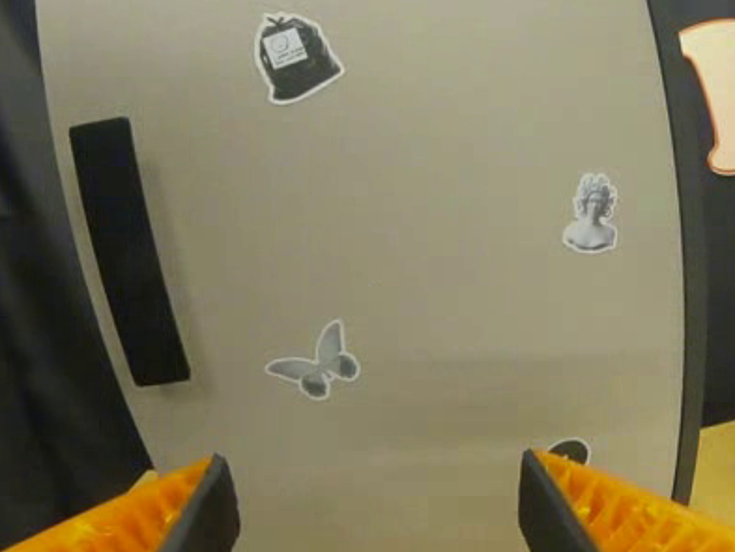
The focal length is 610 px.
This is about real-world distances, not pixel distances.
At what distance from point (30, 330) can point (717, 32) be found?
4.235ft

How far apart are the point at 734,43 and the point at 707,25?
59 millimetres

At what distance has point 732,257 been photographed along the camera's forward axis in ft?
2.981

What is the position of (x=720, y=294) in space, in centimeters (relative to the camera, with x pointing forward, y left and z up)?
(92.3, -59.8, -5.3)

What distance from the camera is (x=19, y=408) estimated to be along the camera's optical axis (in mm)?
926

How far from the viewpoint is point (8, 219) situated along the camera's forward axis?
2.982 ft

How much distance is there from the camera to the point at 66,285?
922mm

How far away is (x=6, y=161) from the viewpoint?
904 millimetres

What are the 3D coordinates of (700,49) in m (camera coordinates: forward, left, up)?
(0.852, -0.560, 0.420)

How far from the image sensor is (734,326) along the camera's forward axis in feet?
3.040

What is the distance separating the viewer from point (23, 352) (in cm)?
91.8

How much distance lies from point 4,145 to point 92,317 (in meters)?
0.375

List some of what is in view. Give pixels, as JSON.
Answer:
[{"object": "black vertical handle", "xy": [129, 251]}, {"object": "tall pale cabinet", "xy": [369, 165]}]

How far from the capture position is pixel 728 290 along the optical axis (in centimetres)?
91.9
